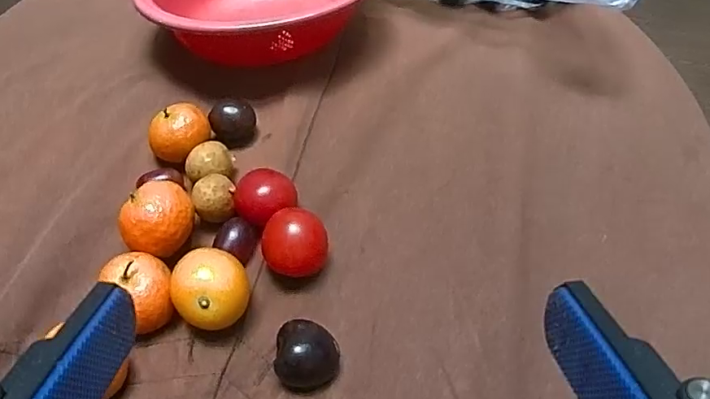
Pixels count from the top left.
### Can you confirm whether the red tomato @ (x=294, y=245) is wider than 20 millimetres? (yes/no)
yes

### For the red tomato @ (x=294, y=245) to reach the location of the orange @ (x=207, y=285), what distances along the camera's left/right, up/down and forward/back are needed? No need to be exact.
34 millimetres left, 14 millimetres down and 21 millimetres back

